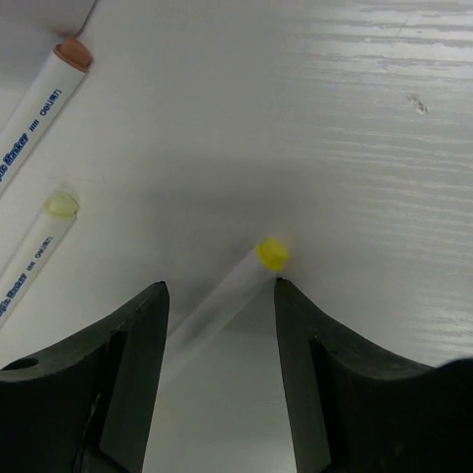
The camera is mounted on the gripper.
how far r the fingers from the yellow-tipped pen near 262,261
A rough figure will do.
Estimated at 2 centimetres.
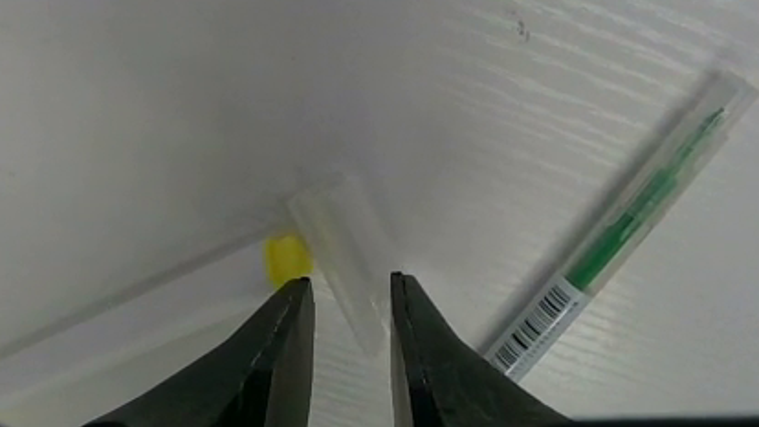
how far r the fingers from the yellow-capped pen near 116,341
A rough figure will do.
Estimated at 6 centimetres.
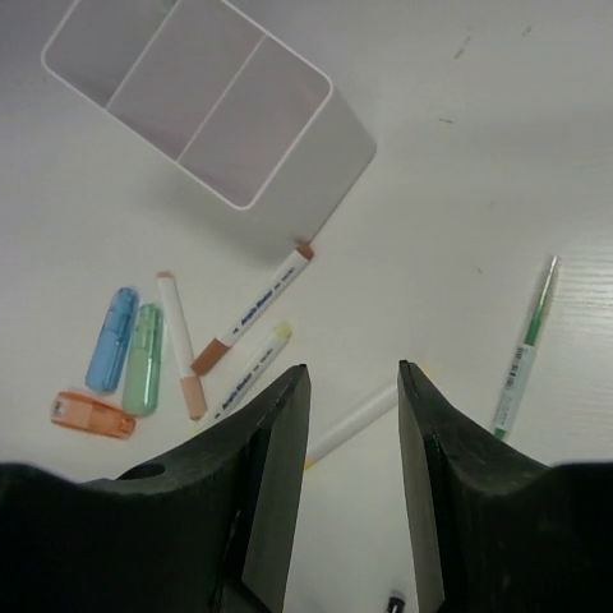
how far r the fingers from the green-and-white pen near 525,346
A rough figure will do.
Estimated at 16 centimetres.
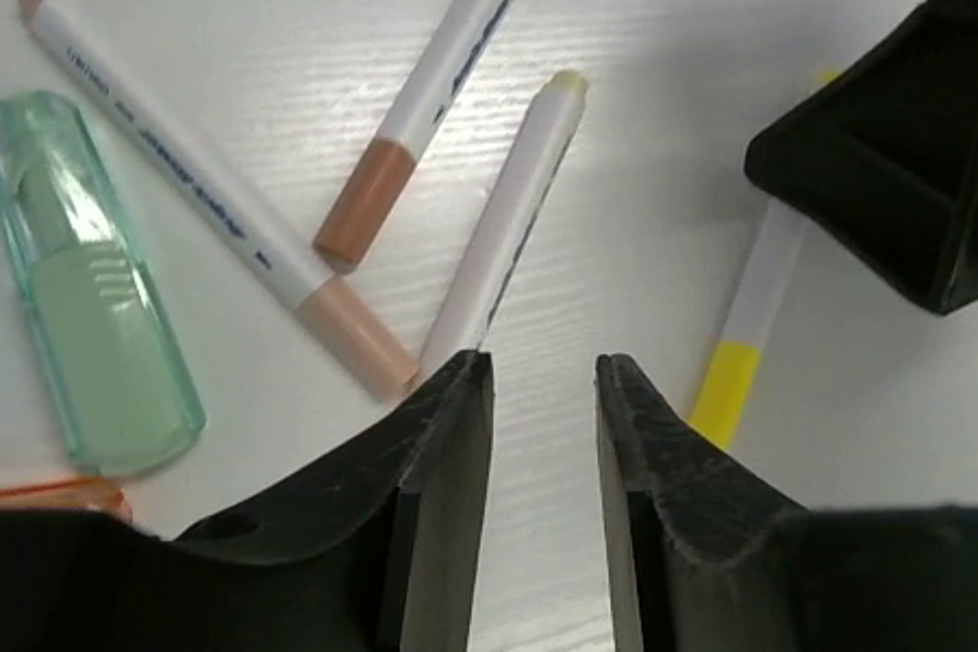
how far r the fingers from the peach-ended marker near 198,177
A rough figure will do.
Estimated at 10 centimetres.
